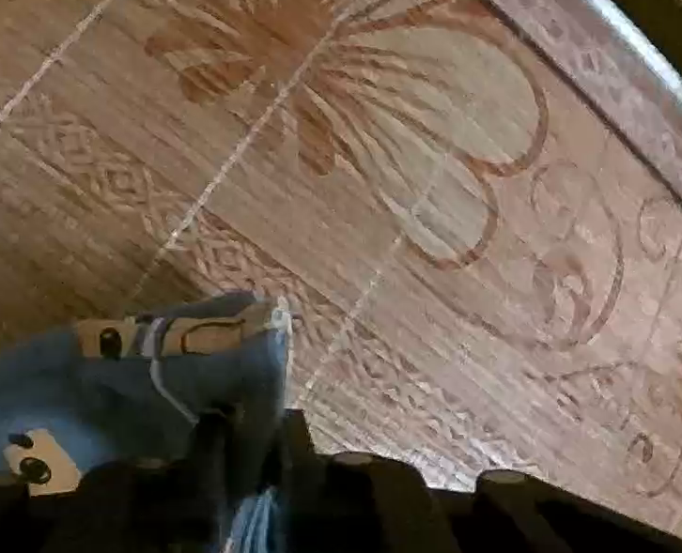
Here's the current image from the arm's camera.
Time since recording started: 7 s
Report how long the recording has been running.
7 seconds

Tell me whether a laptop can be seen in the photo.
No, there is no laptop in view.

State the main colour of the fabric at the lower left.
The fabric is mainly blue.

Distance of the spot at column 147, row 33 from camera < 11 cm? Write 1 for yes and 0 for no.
0

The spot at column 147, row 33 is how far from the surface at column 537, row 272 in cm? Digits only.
16

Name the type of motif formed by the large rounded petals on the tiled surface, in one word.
Floral

